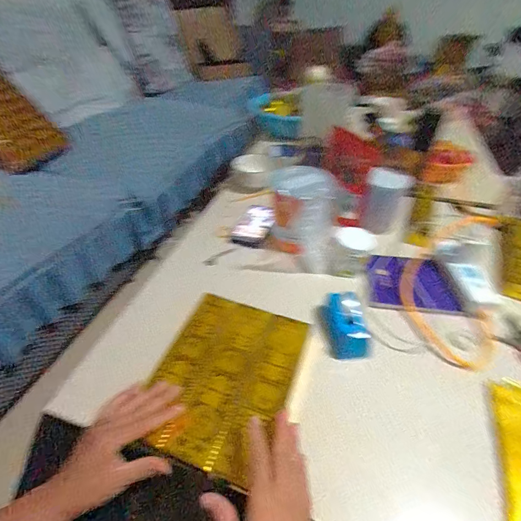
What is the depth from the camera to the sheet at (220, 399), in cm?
46.1
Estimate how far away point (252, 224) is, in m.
0.776
